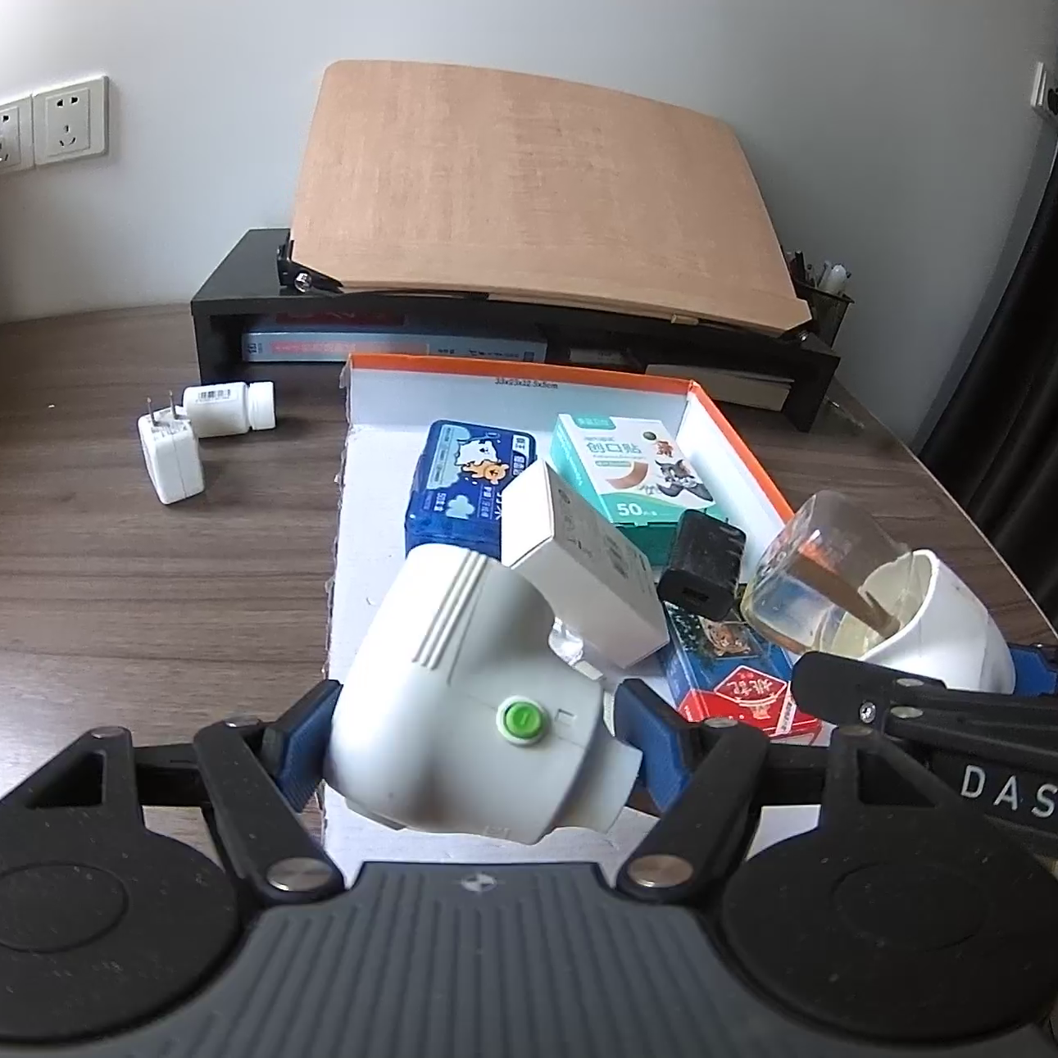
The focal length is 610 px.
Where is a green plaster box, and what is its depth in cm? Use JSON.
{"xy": [628, 476], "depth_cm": 30.8}
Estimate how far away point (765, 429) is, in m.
0.45
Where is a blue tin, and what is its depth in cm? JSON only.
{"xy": [465, 484], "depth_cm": 28.3}
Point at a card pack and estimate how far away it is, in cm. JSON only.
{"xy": [739, 689], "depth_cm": 23.0}
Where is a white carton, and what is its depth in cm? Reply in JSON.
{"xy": [592, 566], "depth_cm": 22.1}
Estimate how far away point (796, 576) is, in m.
0.14
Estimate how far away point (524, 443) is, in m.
0.32
